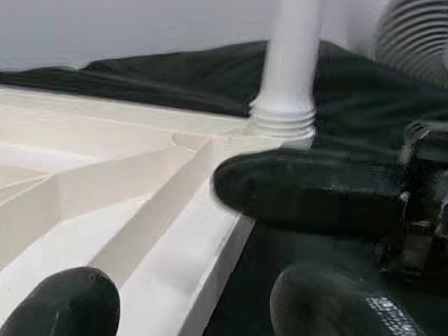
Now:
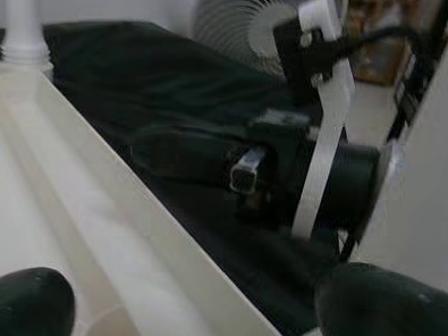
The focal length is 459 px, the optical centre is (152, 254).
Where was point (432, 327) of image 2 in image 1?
on the gripper
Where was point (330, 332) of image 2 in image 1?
on the gripper
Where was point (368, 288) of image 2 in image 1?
on the gripper
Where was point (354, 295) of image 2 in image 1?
on the gripper
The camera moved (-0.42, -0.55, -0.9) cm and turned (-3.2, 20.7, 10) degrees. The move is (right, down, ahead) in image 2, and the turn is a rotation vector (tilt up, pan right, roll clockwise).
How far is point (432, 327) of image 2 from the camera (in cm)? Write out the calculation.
In image 1: it moves with the camera, so can't triangulate
Depth by eye ~ 7.0 cm
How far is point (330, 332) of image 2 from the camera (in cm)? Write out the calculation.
In image 1: it moves with the camera, so can't triangulate
Depth by eye ~ 9.5 cm
